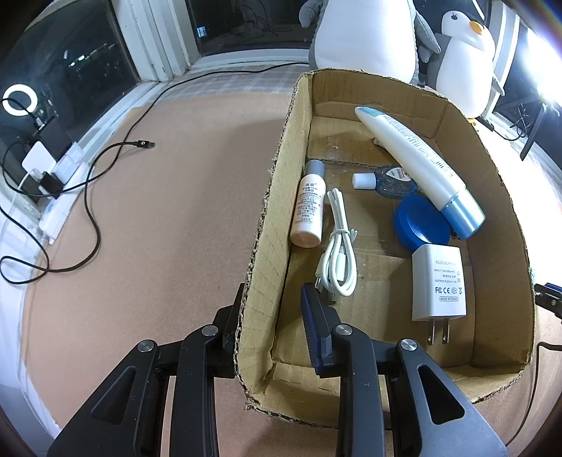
To set a cup down right next to the white tube, which side of the image should it go on, left or right? right
Suppose a robot labels objects in order along a horizontal pass, and the small white bottle seen at <309, 204> gets a later label than the blue round lid. Did it start at the left or right? right
Would the left arm have the shorter reach to the white charger, if arms stood at the photo's left and right edges? no
Always grabbing the leftmost remaining item in view, which of the blue round lid or the small white bottle seen at <309, 204> gets picked second? the blue round lid
